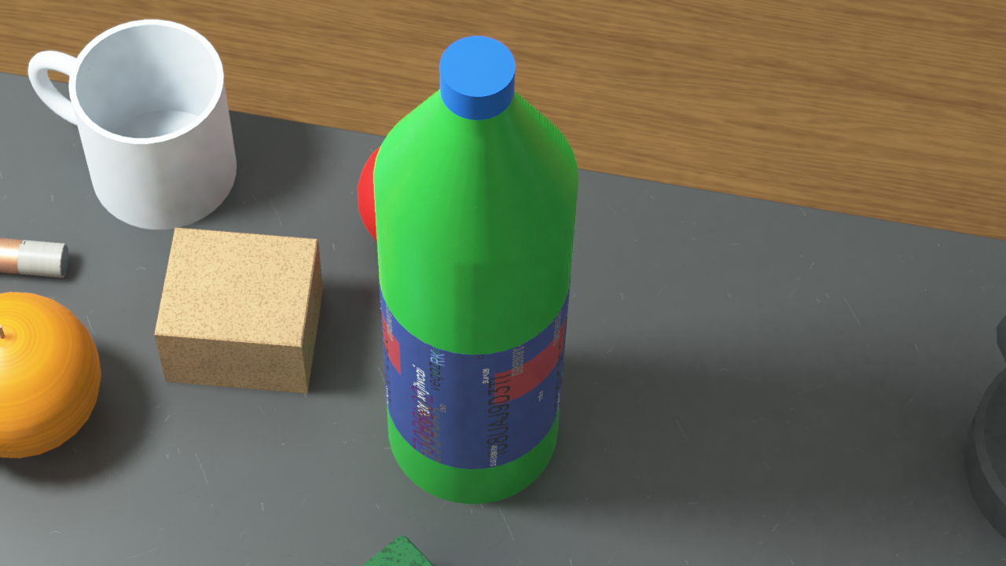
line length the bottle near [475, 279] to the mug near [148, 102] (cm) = 36.5
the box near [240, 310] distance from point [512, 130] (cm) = 27.1
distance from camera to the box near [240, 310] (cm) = 111.4
